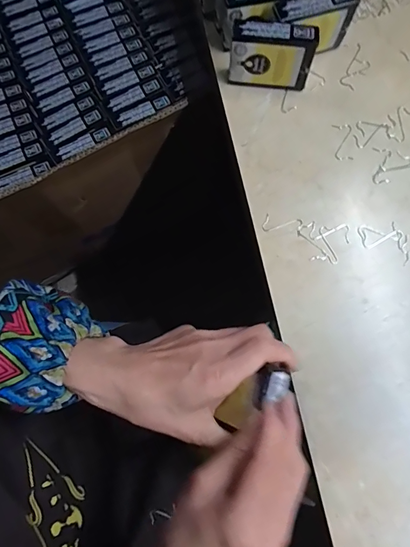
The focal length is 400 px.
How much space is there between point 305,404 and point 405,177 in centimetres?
22.4

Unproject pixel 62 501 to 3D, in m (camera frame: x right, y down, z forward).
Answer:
(-0.135, 0.216, 0.377)

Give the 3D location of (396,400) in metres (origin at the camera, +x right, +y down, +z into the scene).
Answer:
(0.157, 0.104, 0.326)

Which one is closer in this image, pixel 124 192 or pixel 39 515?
pixel 39 515

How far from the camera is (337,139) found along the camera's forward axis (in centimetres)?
37.3

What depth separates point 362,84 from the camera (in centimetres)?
38.7

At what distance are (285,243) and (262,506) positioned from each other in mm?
205

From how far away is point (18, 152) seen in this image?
439 mm

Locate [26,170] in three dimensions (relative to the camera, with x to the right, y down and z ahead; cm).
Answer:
(-19.7, -11.3, 43.9)

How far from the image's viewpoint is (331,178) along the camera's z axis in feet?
1.201

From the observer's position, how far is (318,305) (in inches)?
13.33

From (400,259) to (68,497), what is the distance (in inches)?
15.00

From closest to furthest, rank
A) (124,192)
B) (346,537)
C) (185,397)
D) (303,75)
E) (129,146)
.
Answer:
(185,397)
(346,537)
(303,75)
(129,146)
(124,192)

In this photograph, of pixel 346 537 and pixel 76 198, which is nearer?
pixel 346 537

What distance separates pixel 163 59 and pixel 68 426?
1.545ft

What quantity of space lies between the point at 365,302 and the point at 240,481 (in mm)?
180

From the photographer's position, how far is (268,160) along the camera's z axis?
37.2 centimetres

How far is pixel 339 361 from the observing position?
1.084 feet

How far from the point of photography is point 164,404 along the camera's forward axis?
0.278 meters

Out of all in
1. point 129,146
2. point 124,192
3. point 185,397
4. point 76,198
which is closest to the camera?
point 185,397

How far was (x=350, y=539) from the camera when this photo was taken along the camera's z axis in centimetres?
30.2

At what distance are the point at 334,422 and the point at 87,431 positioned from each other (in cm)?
34.2

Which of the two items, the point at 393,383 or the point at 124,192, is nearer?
the point at 393,383
